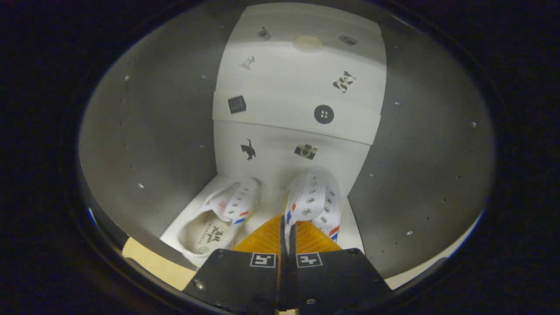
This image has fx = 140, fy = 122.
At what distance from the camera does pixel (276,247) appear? 9.0 cm or so.
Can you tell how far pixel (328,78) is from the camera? Its depth is about 20.9 cm.
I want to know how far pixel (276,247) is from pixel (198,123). They're about 25.9 cm apart.
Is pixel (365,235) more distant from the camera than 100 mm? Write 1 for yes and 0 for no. 1
